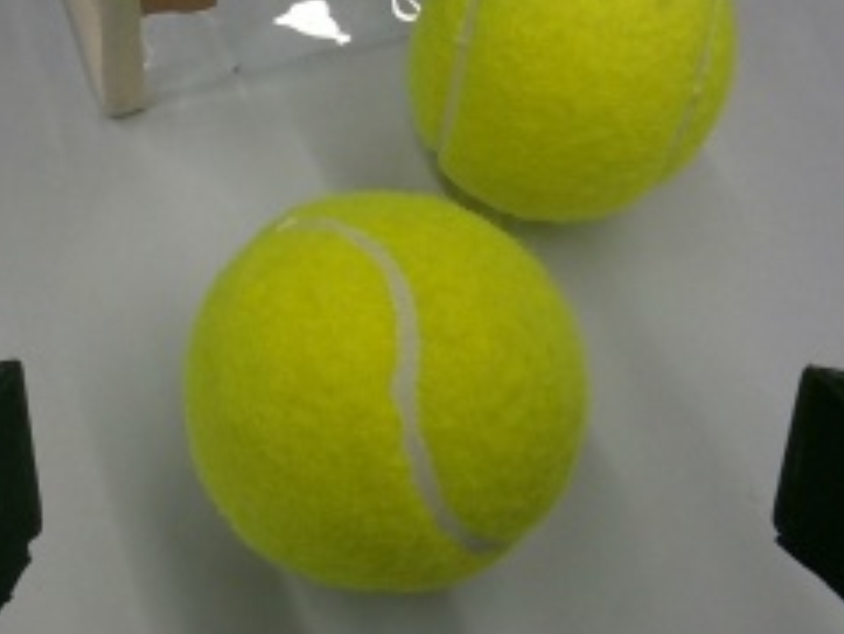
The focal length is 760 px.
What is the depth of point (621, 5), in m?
0.133
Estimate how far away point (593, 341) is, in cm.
17.6
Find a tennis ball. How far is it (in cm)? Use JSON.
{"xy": [386, 366], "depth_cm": 9.9}
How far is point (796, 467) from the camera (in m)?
0.086
